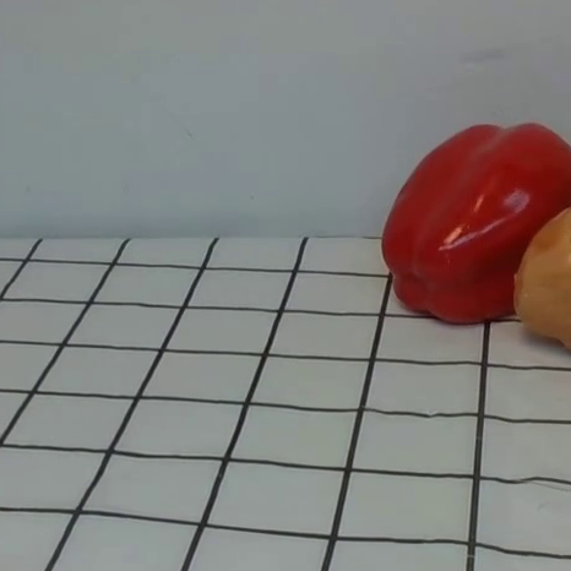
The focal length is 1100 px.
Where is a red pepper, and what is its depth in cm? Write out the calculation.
Pixel: (498, 180)
Opposite edges: (420, 310), (535, 124)
Apparent size = √((535 - 420)² + (310 - 124)²) = 219 px
Physical size ≈ 9.3 cm
Distance from the camera = focal length · physical size / apparent size = 1100 · 9.3 / 219 = 46.7 cm
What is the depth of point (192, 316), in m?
0.51
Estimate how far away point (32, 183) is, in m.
0.58
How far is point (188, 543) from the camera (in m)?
0.38
